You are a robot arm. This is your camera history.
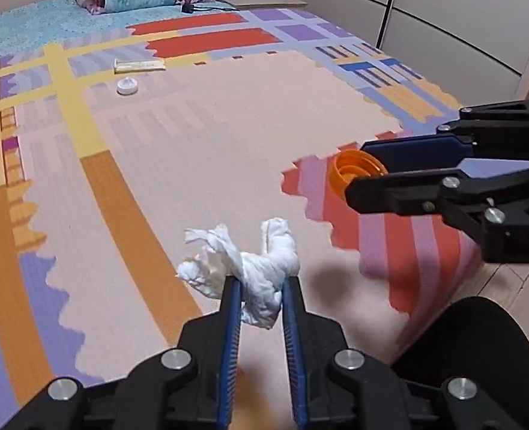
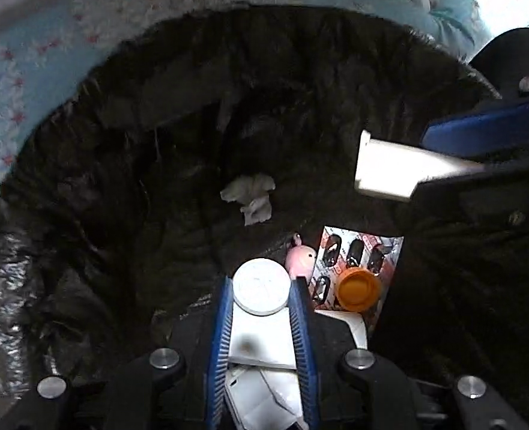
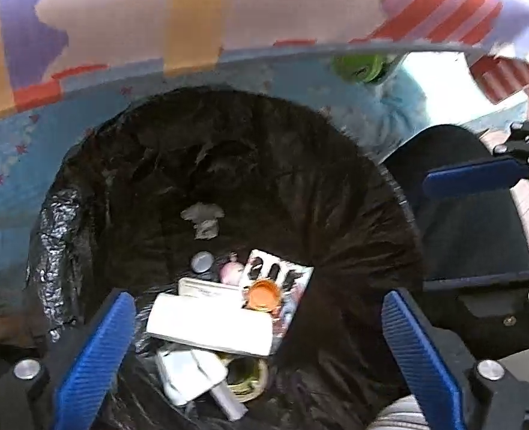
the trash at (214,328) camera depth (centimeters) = 28.0
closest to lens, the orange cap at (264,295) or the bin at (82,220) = bin
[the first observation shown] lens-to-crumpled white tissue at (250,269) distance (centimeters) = 11.4
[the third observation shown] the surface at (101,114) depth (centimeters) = 34.7
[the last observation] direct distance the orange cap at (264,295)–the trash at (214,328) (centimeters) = 6.2
